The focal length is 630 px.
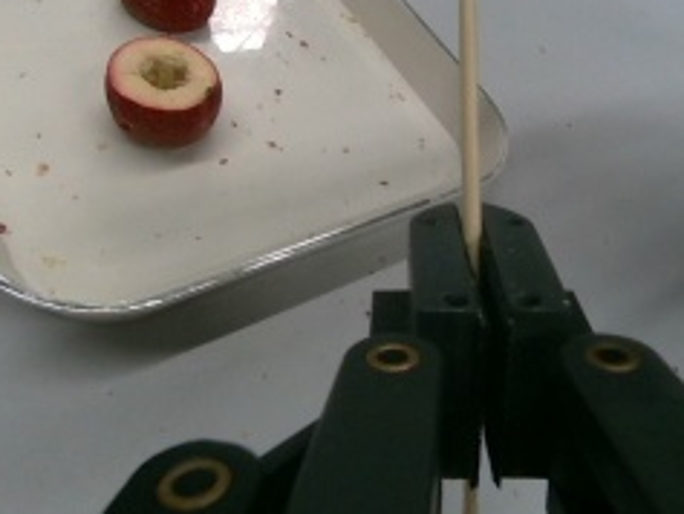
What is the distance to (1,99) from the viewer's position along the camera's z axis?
0.170 metres

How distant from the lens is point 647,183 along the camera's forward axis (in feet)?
0.753

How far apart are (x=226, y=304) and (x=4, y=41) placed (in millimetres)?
100

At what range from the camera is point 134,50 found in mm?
165

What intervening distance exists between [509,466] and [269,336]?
0.087 metres

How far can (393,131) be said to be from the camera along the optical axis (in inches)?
7.99

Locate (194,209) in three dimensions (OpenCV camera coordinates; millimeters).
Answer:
(-38, -13, 166)

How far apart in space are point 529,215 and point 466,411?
0.451 feet

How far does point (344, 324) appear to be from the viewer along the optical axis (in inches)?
6.37

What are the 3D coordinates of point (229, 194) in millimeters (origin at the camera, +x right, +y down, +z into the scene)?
(-30, -17, 171)

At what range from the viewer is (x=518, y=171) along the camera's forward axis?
21.3cm

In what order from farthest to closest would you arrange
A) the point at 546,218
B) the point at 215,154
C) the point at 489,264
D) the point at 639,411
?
the point at 546,218
the point at 215,154
the point at 489,264
the point at 639,411

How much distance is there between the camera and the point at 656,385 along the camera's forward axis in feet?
0.204

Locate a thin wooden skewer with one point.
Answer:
[466,62]

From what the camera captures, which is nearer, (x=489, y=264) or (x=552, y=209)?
(x=489, y=264)

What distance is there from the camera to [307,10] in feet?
0.742
